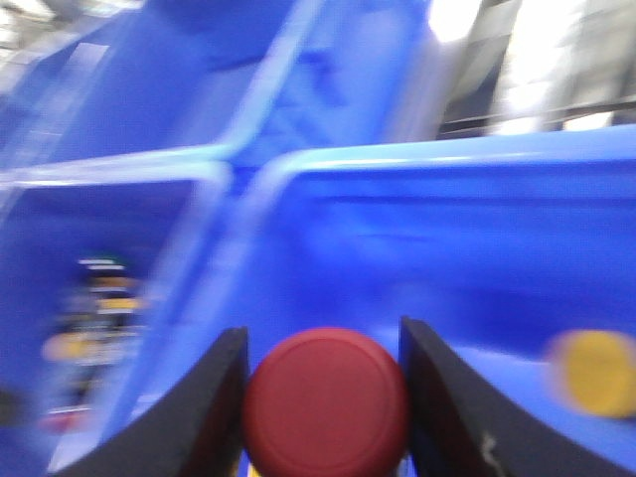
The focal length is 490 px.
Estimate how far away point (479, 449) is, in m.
0.07
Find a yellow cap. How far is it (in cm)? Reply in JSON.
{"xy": [594, 360], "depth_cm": 22.5}
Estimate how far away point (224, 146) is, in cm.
34.5
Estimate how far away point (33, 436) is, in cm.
55.4
